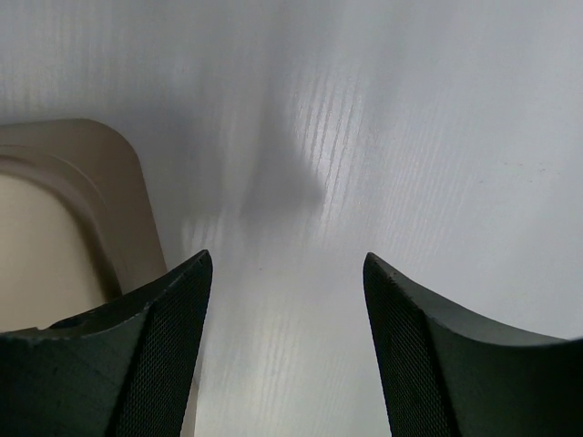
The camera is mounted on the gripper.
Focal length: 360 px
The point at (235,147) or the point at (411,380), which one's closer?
the point at (411,380)

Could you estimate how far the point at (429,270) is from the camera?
around 21.0 cm

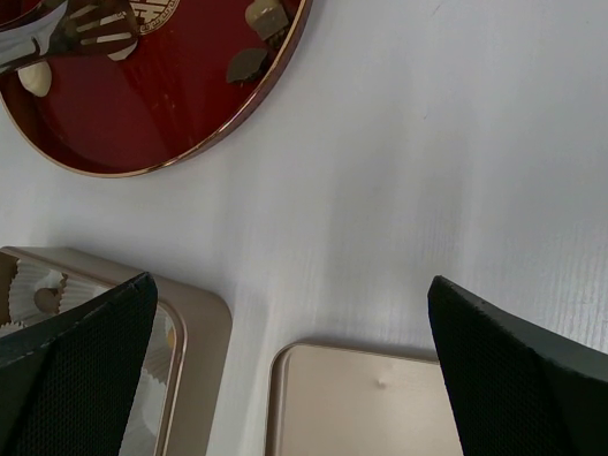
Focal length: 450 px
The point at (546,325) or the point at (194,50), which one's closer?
the point at (546,325)

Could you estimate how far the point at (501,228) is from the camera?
around 25.4 cm

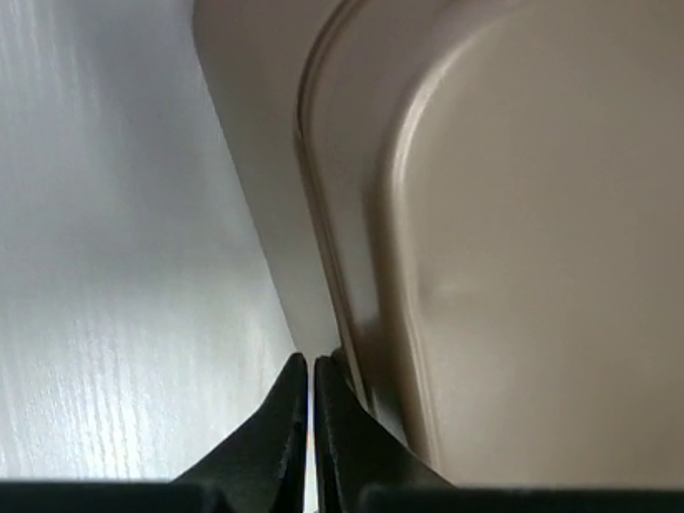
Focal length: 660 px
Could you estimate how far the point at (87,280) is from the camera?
around 14.9 cm

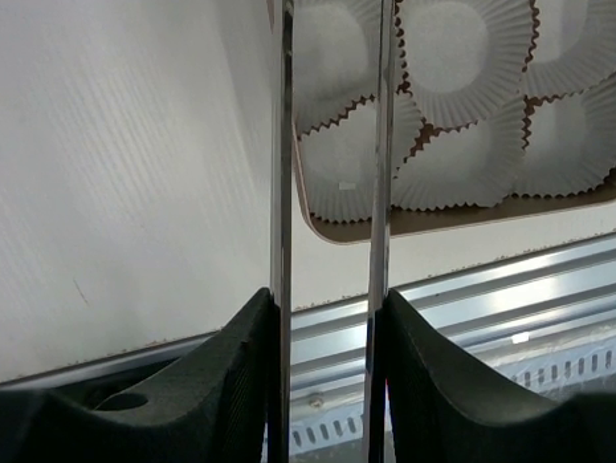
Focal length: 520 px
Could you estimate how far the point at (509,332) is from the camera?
around 37.6 cm

